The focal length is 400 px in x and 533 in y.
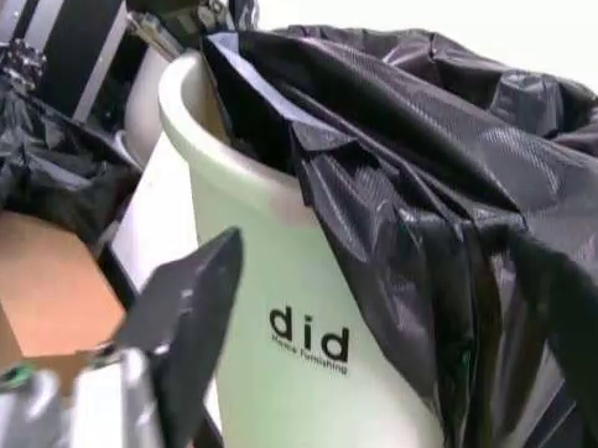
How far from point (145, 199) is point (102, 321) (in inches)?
9.48

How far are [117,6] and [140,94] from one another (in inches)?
6.82

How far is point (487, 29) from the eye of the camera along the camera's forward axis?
21.24 inches

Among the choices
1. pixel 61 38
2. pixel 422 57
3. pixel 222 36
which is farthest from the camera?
pixel 61 38

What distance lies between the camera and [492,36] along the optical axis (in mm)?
533

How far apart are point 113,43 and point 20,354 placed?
0.776 metres

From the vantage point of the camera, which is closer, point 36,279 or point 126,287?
point 36,279

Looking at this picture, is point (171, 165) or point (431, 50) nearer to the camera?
point (431, 50)

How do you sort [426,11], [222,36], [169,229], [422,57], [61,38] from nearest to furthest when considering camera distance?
[222,36] < [422,57] < [426,11] < [169,229] < [61,38]

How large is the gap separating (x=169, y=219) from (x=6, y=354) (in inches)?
12.64

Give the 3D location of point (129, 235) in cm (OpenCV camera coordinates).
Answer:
(-35.2, 2.0, 87.0)

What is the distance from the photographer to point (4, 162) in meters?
0.706

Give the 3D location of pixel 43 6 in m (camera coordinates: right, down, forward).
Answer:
(-0.606, -0.388, 1.023)

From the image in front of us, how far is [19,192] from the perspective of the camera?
2.366ft

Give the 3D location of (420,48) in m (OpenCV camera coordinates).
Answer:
(0.095, -0.103, 0.313)

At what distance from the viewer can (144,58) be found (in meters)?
1.194

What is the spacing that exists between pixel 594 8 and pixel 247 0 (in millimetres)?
462

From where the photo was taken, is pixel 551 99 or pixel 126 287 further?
pixel 126 287

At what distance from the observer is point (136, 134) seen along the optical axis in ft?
3.884

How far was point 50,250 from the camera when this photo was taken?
28.59 inches

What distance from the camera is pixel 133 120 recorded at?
1193 mm

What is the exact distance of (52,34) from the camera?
105.1 cm

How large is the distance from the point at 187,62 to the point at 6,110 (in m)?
0.738
